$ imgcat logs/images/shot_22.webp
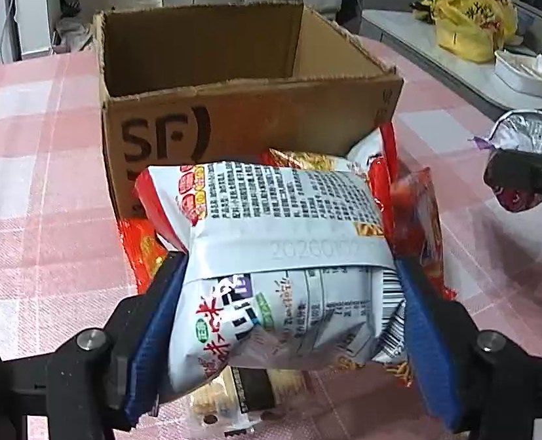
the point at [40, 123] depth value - 47.0 cm
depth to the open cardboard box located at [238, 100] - 31.4 cm
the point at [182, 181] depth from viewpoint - 12.4 cm
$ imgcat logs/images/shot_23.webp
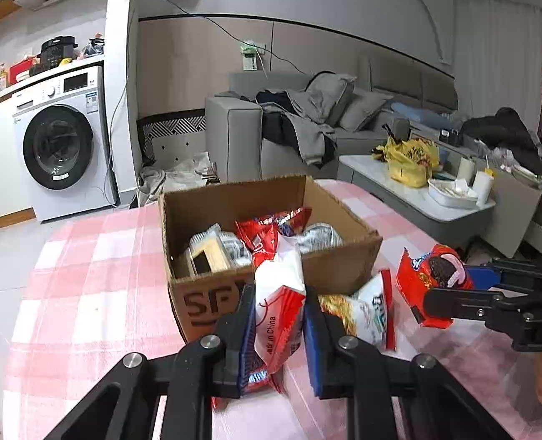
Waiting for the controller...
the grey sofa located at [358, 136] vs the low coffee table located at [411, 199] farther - the grey sofa
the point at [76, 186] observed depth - 171.9 cm
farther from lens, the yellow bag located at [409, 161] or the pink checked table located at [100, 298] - the yellow bag
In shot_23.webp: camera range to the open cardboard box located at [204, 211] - 42.8 cm
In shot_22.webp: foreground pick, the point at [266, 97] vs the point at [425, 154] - the point at [266, 97]
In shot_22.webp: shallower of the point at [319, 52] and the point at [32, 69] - the point at [319, 52]
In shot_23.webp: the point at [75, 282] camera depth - 37.8 cm
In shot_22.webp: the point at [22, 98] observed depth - 50.6 cm
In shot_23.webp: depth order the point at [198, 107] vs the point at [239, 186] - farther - the point at [198, 107]
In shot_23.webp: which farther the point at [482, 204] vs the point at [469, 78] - the point at [469, 78]
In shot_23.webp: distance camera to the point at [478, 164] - 124.6 cm
